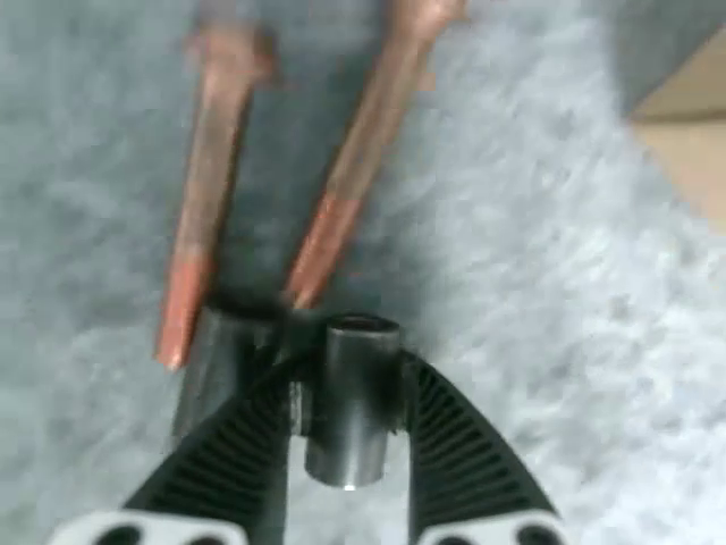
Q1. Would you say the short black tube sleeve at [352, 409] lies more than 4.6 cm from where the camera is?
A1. Yes

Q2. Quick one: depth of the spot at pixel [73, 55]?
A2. 9.6 cm from the camera.

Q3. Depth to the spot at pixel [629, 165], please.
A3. Its depth is about 10.1 cm.

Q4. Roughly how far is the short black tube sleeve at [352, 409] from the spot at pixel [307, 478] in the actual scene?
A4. Approximately 3.3 cm.

